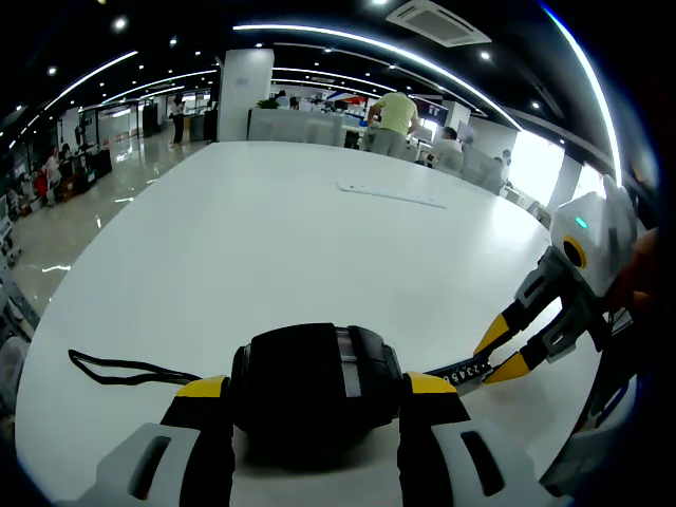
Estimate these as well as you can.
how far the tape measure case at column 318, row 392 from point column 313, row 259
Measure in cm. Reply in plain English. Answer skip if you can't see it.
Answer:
It comes to 20.0 cm.
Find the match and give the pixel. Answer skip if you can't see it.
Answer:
skip
